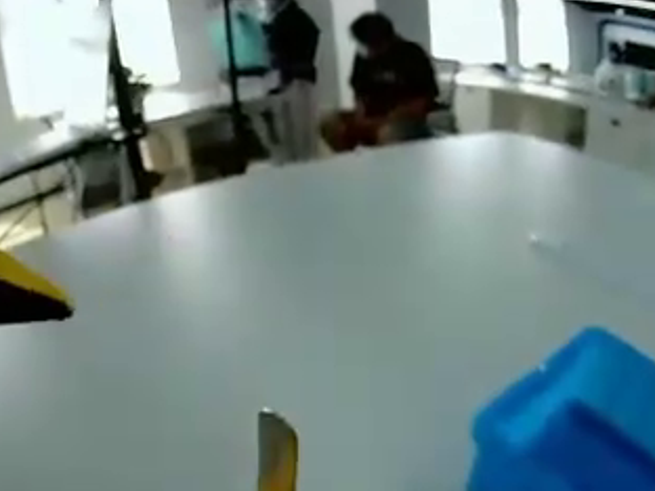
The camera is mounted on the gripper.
pixel 490,53/pixel 198,275 closer to camera ... pixel 198,275
pixel 210,131/pixel 204,63 closer to camera ... pixel 210,131
pixel 536,280/pixel 614,59 closer to camera ... pixel 536,280
